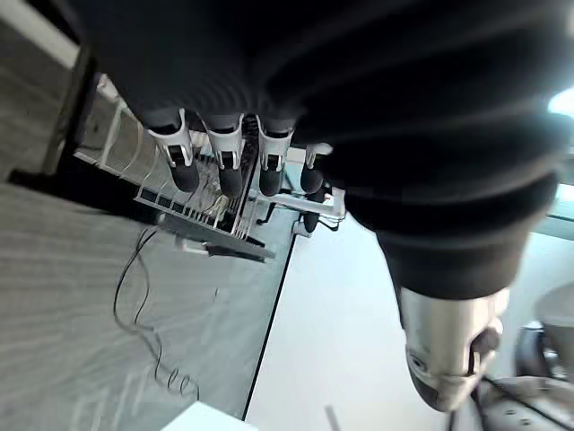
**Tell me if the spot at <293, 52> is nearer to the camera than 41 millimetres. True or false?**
False.

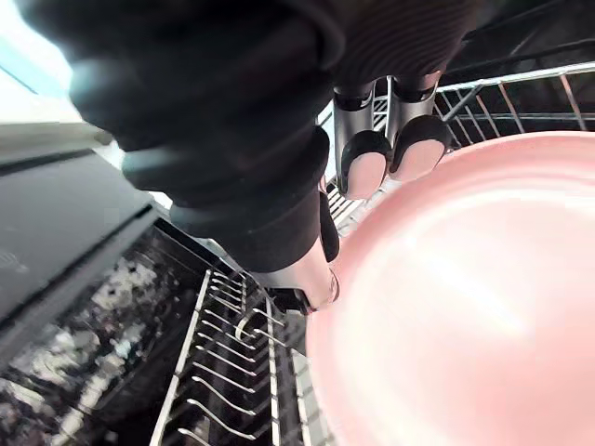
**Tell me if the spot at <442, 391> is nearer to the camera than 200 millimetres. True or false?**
True.

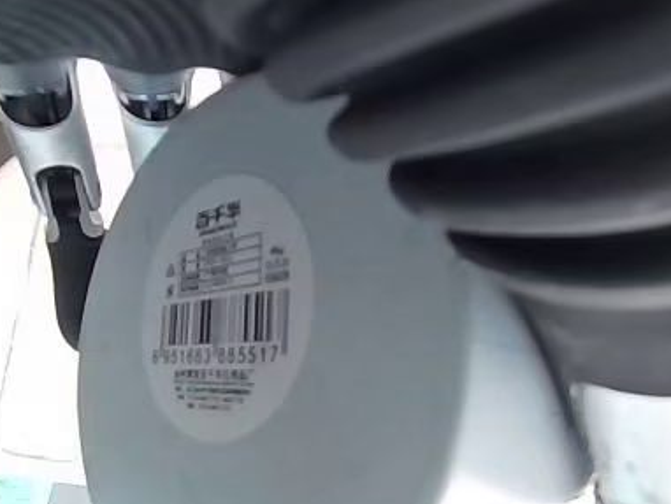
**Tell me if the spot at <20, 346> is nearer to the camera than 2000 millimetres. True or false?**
True.

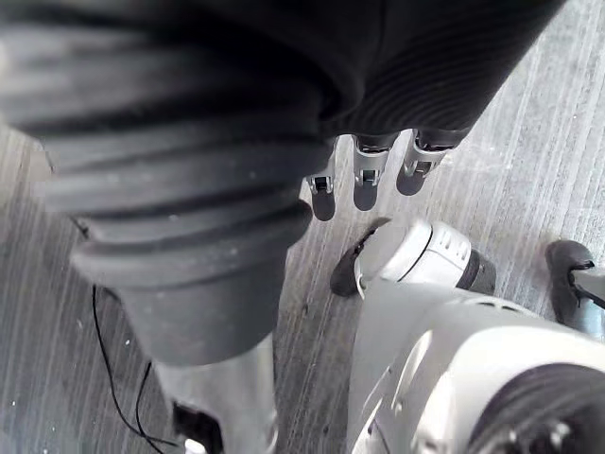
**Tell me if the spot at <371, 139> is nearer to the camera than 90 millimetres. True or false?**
False.

